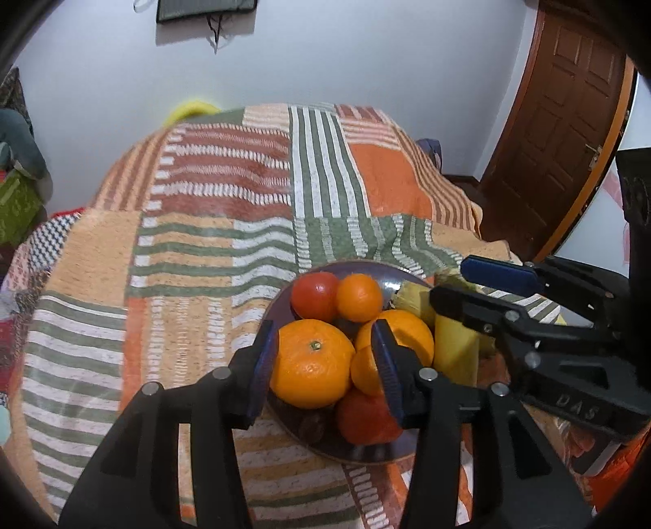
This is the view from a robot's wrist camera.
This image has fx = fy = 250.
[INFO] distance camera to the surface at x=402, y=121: 49.9in
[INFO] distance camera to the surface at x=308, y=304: 7.9in
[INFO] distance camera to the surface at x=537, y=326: 2.9in
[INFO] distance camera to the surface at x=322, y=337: 6.5in
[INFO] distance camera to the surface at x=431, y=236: 14.6in
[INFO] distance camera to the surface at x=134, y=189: 9.6in
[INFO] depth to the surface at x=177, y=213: 9.8in
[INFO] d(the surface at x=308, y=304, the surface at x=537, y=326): 6.4in
